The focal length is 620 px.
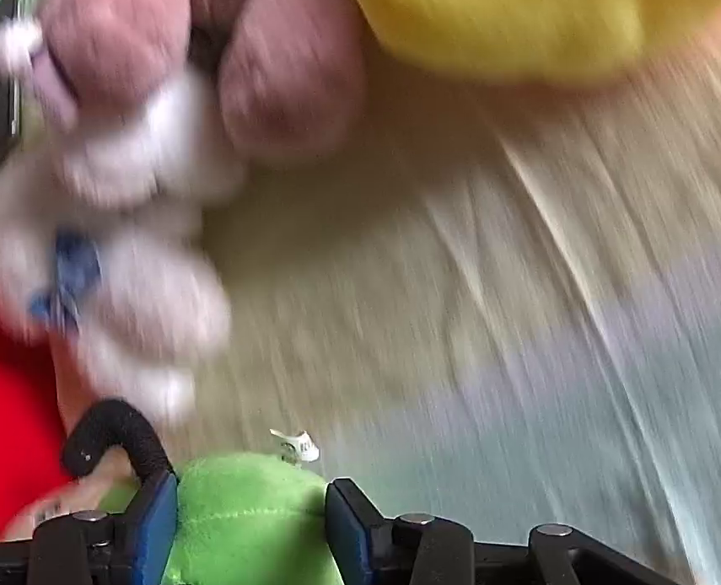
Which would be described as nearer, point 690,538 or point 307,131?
point 690,538

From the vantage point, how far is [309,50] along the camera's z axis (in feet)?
0.50

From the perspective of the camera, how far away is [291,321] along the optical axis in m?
0.20

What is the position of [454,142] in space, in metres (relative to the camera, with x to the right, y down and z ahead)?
(0.029, -0.044, 0.182)

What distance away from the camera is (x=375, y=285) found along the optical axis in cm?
19.0

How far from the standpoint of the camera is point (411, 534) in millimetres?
99

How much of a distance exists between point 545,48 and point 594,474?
10.1 centimetres

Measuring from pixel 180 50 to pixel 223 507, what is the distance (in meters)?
0.12

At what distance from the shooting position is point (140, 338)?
190mm

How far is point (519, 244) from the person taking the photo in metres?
0.17

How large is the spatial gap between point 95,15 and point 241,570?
0.14 metres

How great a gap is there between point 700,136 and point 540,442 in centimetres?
9.0

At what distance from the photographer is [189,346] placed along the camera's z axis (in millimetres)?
189

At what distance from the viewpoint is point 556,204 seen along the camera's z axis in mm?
163

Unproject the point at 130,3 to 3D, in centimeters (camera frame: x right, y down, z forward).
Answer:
(-5.6, -7.6, 14.2)

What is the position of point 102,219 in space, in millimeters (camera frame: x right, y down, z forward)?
(-85, -25, 196)

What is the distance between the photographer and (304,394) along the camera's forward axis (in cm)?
19.8

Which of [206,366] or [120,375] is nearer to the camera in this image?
[120,375]

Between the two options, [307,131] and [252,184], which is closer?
[307,131]

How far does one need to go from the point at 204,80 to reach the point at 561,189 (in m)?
0.11

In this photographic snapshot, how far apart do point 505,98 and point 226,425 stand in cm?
14.2

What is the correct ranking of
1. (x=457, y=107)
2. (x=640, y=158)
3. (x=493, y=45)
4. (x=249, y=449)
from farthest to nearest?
(x=249, y=449), (x=457, y=107), (x=640, y=158), (x=493, y=45)

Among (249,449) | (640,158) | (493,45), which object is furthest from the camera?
(249,449)
